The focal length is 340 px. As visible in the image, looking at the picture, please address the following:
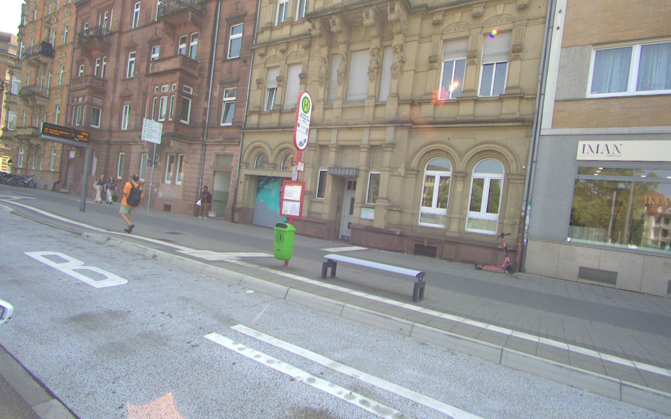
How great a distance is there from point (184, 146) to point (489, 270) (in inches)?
679

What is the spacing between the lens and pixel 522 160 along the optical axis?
37.3 feet

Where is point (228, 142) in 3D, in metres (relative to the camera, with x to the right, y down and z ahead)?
(-5.84, -3.96, 18.54)

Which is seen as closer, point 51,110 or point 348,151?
point 348,151

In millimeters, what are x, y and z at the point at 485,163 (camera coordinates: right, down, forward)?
(6310, -2277, 14663)

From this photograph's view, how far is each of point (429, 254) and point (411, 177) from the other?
290cm

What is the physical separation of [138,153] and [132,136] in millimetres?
1549

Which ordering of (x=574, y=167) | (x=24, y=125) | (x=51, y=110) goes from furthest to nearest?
1. (x=24, y=125)
2. (x=51, y=110)
3. (x=574, y=167)

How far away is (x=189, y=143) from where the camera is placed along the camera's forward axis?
65.9 ft

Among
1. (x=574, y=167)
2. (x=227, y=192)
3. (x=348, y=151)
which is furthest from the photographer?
(x=227, y=192)

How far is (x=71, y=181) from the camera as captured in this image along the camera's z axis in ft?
98.7

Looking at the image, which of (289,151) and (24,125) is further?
(24,125)

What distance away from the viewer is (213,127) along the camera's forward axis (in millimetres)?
19493

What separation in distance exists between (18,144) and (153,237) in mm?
35550

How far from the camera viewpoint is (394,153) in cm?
1342

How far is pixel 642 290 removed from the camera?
31.6 feet

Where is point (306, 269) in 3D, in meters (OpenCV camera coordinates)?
(-0.66, 1.04, 7.42)

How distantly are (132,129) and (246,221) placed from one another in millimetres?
12674

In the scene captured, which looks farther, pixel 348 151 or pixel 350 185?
pixel 350 185

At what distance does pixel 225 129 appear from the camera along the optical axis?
62.3 feet

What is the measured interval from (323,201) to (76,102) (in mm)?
23422

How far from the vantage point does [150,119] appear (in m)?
20.7

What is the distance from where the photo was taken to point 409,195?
13.3 meters
